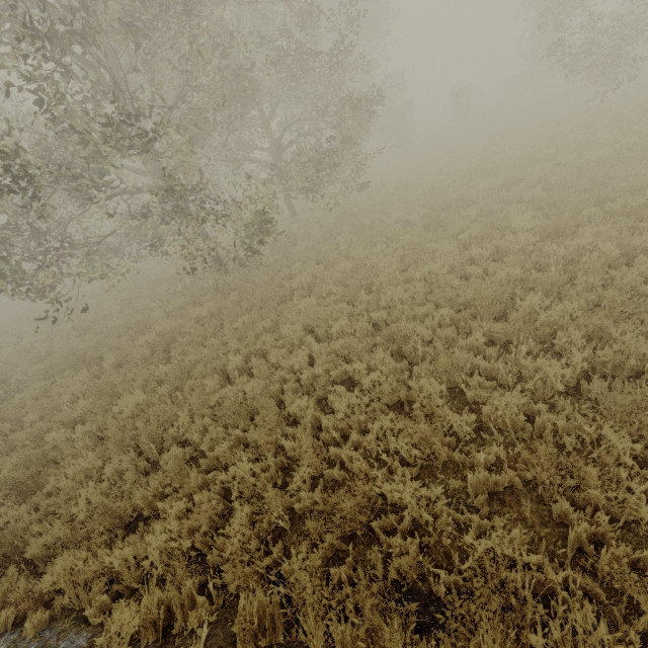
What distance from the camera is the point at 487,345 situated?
5824 millimetres

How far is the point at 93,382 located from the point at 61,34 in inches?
316

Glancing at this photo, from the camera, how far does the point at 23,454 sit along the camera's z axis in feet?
23.1

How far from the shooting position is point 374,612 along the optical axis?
2982 millimetres

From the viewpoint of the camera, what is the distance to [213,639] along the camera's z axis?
11.3ft

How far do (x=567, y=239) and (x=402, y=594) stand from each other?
785cm

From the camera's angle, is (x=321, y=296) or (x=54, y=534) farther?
(x=321, y=296)

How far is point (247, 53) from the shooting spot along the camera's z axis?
10078 mm

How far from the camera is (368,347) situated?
21.2ft

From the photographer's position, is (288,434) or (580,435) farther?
(288,434)

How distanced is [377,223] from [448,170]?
20.0ft

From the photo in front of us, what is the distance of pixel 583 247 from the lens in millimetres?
6926

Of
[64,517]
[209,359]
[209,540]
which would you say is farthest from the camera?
[209,359]

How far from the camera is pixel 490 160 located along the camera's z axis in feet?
46.8

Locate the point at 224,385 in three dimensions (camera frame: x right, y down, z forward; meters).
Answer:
(-2.30, 1.41, 7.48)

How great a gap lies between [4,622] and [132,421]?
3.25 meters

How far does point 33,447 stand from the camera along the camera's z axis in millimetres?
7758

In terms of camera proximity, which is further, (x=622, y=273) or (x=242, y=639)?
(x=622, y=273)

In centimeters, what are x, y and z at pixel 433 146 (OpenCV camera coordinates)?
(764, -1236, 2253)

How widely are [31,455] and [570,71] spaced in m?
22.9

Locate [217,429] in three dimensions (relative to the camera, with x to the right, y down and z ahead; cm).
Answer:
(-192, 190, 581)

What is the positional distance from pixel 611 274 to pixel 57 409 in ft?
43.6

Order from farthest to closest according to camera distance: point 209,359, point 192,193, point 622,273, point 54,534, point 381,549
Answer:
point 192,193 → point 209,359 → point 622,273 → point 54,534 → point 381,549
